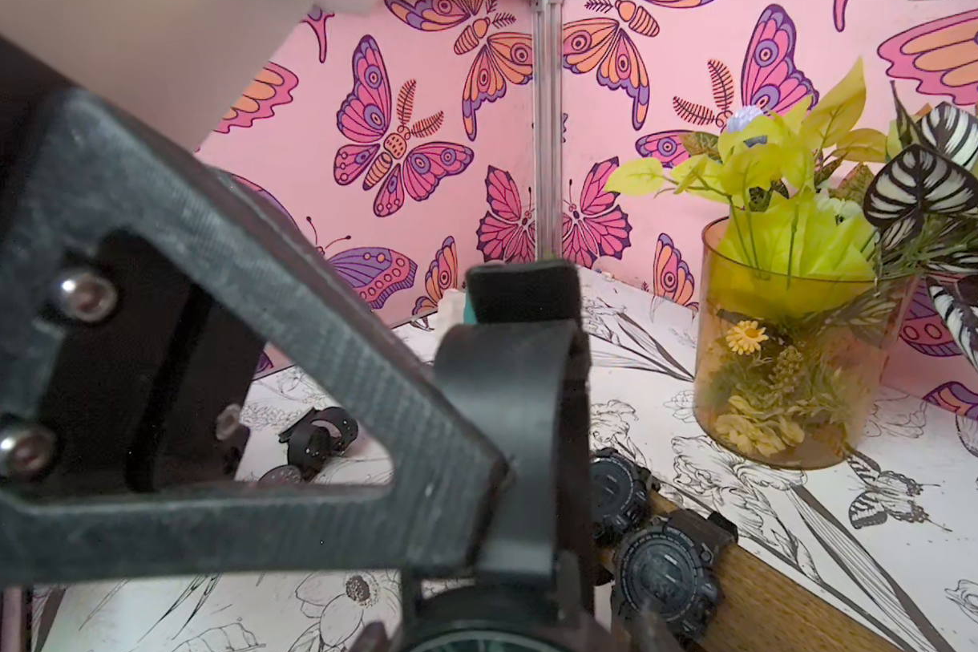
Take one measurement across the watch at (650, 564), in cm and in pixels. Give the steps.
Actual size: about 4.9 cm
Opposite edges: (615, 556), (716, 580)
Apparent size = sqrt((716 - 615)^2 + (580 - 556)^2) = 104 px
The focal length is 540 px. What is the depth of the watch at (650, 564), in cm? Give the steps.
Distance = focal length * actual size / apparent size = 540 * 4.9 / 104 = 25.4 cm
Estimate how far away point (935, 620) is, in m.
0.341
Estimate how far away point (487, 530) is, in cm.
7.4
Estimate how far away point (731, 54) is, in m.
0.611
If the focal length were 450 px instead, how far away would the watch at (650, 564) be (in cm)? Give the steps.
Distance = focal length * actual size / apparent size = 450 * 4.9 / 104 = 21.2 cm
